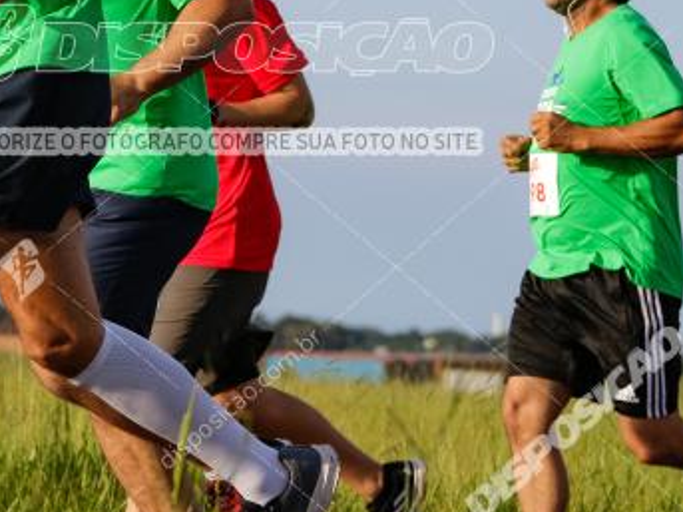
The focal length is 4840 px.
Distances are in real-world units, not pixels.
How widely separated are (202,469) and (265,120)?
125cm

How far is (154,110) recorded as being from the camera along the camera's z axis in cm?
1362

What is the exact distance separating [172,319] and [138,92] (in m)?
1.95

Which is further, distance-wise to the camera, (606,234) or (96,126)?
(606,234)

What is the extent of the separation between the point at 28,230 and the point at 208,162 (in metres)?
2.36

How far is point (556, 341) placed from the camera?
1478cm

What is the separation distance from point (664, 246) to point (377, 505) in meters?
1.37

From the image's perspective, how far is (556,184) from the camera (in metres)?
14.9

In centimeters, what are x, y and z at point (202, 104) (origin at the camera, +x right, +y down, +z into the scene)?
(-40, -43, 1375)

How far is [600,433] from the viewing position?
19.7m

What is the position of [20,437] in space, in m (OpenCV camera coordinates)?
(-1.14, 0.64, 17.20)

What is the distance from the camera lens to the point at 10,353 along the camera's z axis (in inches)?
900

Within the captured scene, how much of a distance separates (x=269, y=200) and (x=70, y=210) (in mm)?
3230

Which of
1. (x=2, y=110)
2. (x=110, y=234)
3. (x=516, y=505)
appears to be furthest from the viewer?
(x=516, y=505)

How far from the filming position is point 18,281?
38.7 feet

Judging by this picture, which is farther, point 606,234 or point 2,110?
point 606,234

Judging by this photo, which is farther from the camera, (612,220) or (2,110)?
(612,220)

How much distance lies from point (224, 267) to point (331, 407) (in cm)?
977

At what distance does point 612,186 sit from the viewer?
14.8 metres

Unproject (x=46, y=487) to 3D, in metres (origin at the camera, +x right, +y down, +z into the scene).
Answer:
(-0.96, 0.75, 15.78)

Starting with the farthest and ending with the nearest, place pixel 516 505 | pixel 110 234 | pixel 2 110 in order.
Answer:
pixel 516 505 > pixel 110 234 > pixel 2 110

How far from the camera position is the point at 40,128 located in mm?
11326

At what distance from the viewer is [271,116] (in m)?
14.6
